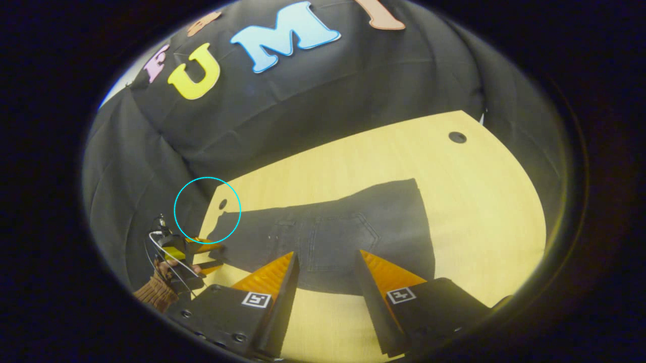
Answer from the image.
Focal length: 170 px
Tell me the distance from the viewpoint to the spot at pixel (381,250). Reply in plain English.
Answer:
I'd say 23.7cm.
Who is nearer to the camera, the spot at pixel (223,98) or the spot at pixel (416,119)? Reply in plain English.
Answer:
the spot at pixel (416,119)
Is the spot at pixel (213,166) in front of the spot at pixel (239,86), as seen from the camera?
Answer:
nope
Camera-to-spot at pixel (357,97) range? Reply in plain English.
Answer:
The camera is 53.1cm from the spot at pixel (357,97).
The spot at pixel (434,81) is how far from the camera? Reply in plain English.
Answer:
It's 37.2cm away.
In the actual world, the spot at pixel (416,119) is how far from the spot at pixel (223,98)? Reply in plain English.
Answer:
Around 78.2cm.
